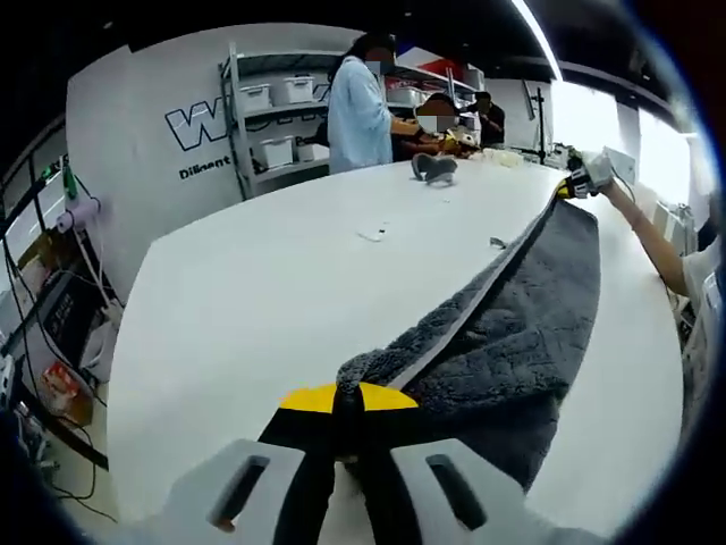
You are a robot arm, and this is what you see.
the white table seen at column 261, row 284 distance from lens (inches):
12
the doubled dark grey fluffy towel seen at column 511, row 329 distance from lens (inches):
7
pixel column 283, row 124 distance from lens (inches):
83
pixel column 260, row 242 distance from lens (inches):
17
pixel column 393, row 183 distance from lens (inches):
27
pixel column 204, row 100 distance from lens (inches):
58
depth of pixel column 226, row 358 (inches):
8
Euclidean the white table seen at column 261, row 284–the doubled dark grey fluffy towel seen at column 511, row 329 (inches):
12
